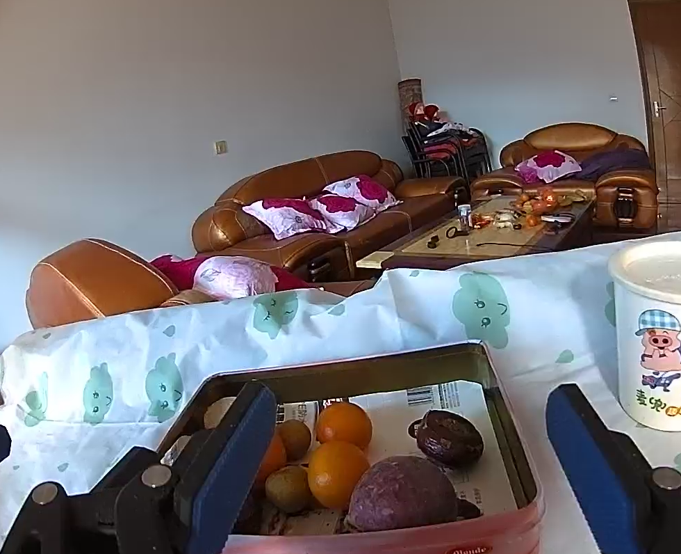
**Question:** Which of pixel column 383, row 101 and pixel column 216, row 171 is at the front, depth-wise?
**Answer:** pixel column 216, row 171

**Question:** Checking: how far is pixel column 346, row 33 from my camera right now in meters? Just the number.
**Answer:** 3.78

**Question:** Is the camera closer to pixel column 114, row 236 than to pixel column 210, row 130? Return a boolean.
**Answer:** true

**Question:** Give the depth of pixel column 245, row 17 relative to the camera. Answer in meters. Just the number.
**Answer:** 2.89

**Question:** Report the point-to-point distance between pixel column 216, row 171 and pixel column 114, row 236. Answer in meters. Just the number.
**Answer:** 0.88

